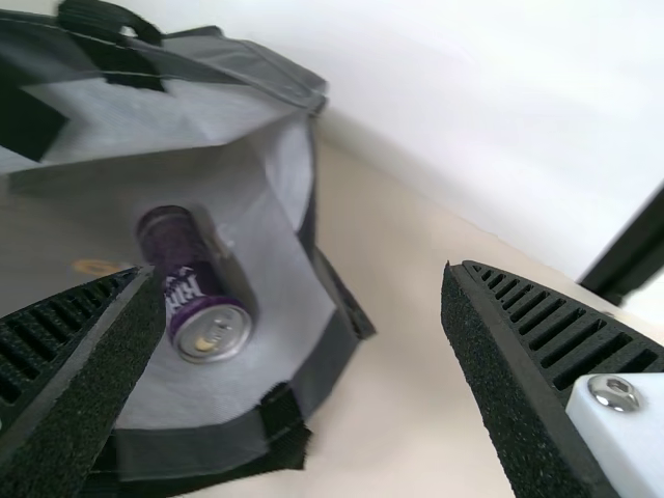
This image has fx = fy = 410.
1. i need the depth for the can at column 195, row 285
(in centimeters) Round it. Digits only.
30
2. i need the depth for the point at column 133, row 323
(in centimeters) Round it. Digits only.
10
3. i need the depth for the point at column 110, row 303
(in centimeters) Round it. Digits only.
9
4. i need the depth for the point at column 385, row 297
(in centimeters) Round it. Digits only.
38
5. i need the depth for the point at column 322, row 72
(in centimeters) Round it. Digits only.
45
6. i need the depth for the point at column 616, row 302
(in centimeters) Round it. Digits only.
38
